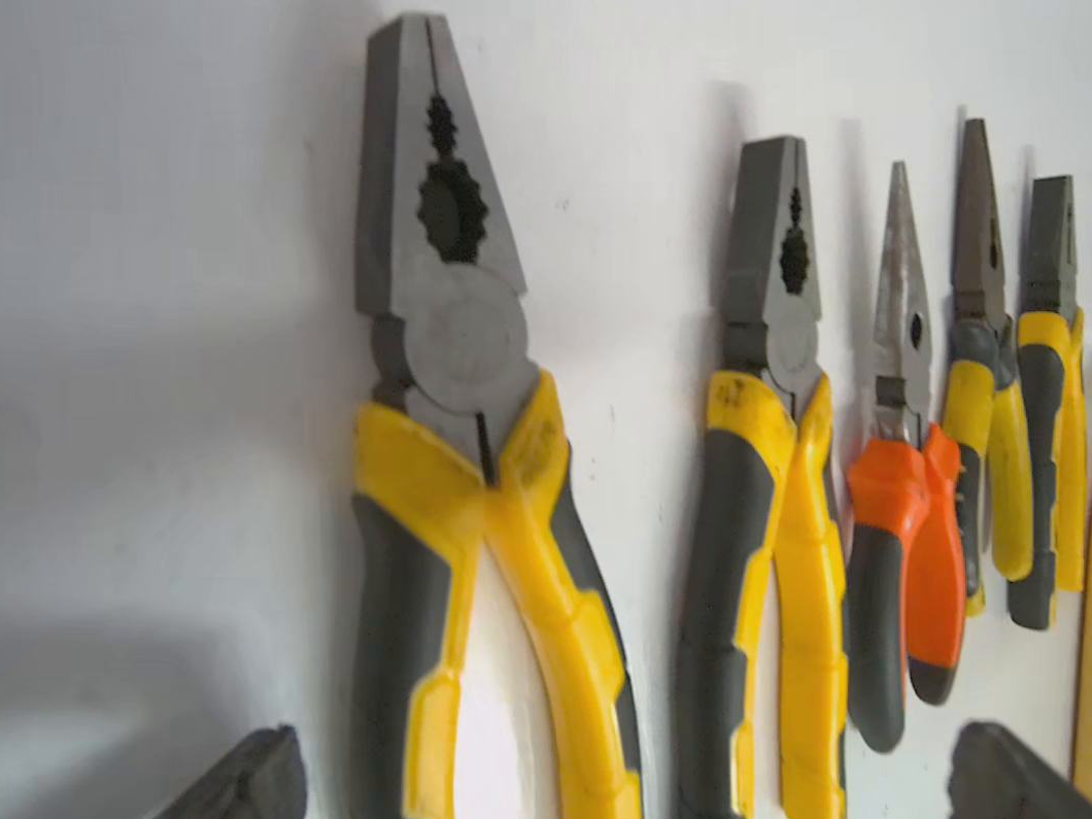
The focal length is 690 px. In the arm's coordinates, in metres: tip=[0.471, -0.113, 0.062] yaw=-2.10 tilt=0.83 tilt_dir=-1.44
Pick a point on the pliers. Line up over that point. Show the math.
Pliers: at (770, 410)
Going straight down, the gripper lands at: (442, 642)
Gap right in the image ≈ 0.071 m
Gap up in the image ≈ 0.037 m
Image right, in the arm's axes = (cos(yaw), sin(yaw)) = (cos(-2.10), sin(-2.10)) = (-0.505, -0.863)
Image up, in the arm's axes = (-sin(yaw), cos(yaw)) = (0.863, -0.505)
Move = gap right × image right + gap up × image up = 0.071 × (-0.505, -0.863) + 0.037 × (0.863, -0.505) = (-0.004, -0.080) m
Target = tip + move = (0.471, -0.113) + (-0.004, -0.080) = (0.467, -0.193) m
Distance to move = √((-0.004)² + (-0.080)²) = 0.080 m
Already lined up (within 0.02 m)? 0.080 ≥ 0.02, so no
